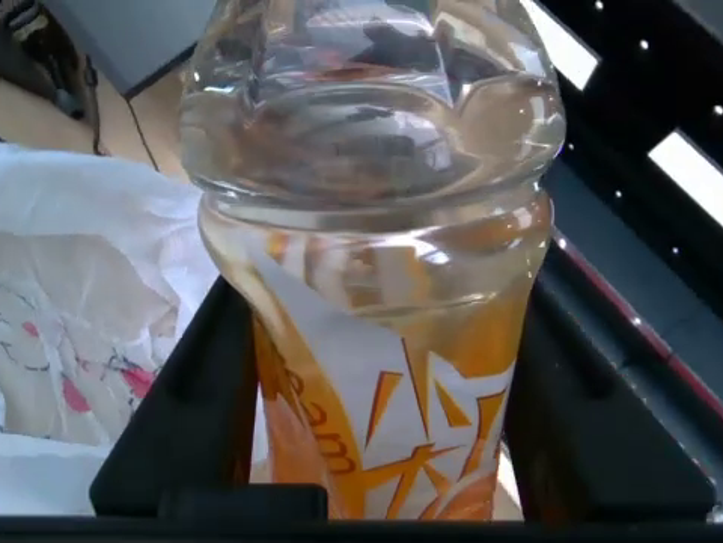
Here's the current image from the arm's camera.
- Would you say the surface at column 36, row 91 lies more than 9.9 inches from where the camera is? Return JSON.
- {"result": true}
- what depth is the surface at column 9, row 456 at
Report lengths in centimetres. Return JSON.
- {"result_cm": 20.2}
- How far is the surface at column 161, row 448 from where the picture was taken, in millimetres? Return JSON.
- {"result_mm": 70}
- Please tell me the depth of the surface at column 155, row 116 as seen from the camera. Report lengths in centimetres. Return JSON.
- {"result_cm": 66.7}
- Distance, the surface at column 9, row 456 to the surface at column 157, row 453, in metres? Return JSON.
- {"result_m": 0.187}
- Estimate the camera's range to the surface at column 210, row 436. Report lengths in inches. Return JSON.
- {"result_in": 2.9}
